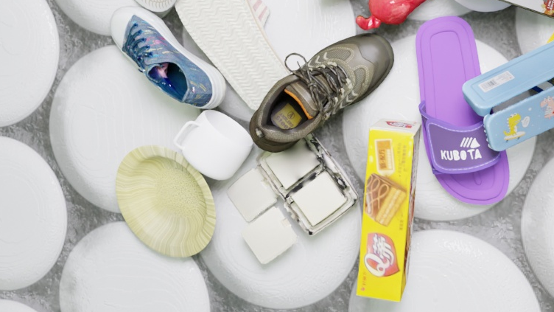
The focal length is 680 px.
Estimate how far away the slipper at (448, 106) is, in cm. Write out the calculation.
Edge pixels: (430, 19), (481, 205)
True span across the view ≈ 26.0 cm
Span in pixels = √((481 - 430)² + (205 - 19)²) = 193 px
Distance = focal length × true span / span in pixels = 680 × 26.0 / 193 = 91.6 cm
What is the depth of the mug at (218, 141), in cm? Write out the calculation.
Edge pixels: (185, 123), (240, 167)
True span across the view ≈ 10.3 cm
Span in pixels = √((240 - 185)² + (167 - 123)²) = 70 px
Distance = focal length × true span / span in pixels = 680 × 10.3 / 70 = 100.1 cm
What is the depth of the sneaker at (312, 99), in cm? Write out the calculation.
Edge pixels: (250, 136), (389, 42)
True span across the view ≈ 22.7 cm
Span in pixels = √((389 - 250)² + (136 - 42)²) = 168 px
Distance = focal length × true span / span in pixels = 680 × 22.7 / 168 = 91.9 cm
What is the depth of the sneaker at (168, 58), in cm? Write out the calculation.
Edge pixels: (114, 13), (217, 106)
True span across the view ≈ 20.8 cm
Span in pixels = √((217 - 114)² + (106 - 13)²) = 139 px
Distance = focal length × true span / span in pixels = 680 × 20.8 / 139 = 101.8 cm
